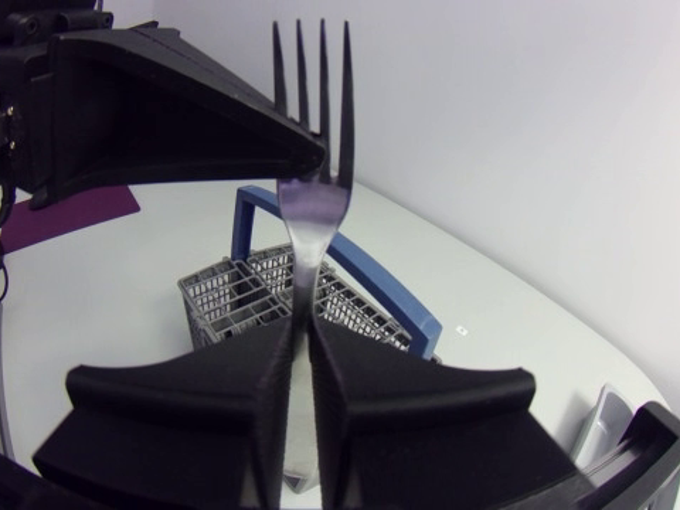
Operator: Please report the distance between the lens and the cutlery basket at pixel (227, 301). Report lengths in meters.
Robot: 0.272 m
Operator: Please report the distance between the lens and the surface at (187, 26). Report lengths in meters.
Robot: 1.321 m
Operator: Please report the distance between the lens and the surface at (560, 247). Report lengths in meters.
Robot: 0.565 m
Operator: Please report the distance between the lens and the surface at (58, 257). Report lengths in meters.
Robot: 0.412 m
